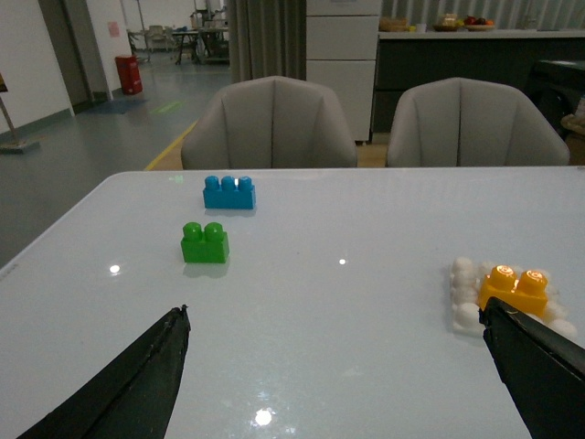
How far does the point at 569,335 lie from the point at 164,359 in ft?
1.491

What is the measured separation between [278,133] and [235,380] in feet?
2.578

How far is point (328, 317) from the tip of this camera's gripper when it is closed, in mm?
364

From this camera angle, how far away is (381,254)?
1.865 ft

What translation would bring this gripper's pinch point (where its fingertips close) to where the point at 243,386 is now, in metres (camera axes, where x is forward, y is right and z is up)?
(0.266, -0.058, -0.142)

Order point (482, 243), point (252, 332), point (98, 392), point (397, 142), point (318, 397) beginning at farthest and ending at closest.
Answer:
1. point (397, 142)
2. point (482, 243)
3. point (252, 332)
4. point (318, 397)
5. point (98, 392)

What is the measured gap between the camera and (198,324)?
44.4 cm

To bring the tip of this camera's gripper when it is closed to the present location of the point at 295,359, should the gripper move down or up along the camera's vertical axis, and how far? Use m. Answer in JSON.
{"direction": "down", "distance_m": 0.125}

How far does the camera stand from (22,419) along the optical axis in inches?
13.60

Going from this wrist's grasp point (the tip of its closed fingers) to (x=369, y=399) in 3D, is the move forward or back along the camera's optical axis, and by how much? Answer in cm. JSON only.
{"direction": "forward", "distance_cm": 25.3}

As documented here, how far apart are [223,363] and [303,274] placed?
179 millimetres

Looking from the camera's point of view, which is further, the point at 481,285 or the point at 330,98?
the point at 330,98

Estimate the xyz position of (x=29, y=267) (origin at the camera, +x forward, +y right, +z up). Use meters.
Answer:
(0.560, -0.407, -0.066)

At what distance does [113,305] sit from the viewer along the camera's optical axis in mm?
480

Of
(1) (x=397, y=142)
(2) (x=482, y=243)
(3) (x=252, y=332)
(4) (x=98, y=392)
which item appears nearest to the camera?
(4) (x=98, y=392)

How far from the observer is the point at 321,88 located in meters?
1.028

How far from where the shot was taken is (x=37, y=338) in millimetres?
434

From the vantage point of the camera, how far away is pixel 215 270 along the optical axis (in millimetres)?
540

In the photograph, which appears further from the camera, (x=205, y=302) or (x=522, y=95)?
(x=522, y=95)

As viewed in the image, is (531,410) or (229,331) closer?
(531,410)

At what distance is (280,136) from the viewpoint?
1.039 m

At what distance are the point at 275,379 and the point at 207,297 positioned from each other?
161mm

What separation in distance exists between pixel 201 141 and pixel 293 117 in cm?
26.3

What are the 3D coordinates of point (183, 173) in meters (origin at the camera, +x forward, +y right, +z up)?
(0.901, -0.269, 0.128)

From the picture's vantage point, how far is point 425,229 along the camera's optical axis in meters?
0.637

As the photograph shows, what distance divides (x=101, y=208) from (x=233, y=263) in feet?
1.185

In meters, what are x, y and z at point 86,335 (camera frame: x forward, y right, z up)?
(0.436, -0.248, -0.133)
